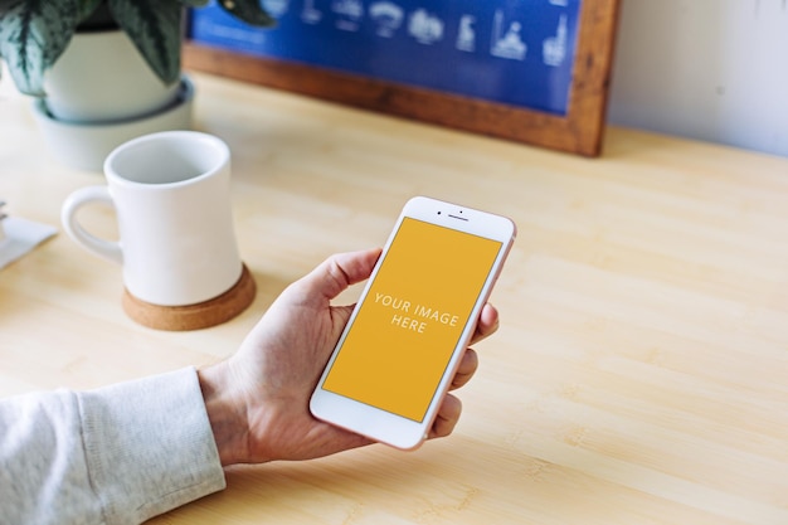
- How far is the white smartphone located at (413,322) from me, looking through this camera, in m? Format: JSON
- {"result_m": 0.821}
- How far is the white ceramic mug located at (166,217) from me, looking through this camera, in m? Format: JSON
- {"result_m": 0.891}
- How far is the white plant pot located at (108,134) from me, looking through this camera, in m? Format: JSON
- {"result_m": 1.081}
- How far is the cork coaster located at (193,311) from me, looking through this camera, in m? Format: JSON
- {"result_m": 0.925}
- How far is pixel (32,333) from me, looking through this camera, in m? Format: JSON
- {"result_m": 0.926}
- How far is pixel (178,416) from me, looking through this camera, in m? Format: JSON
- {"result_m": 0.804}
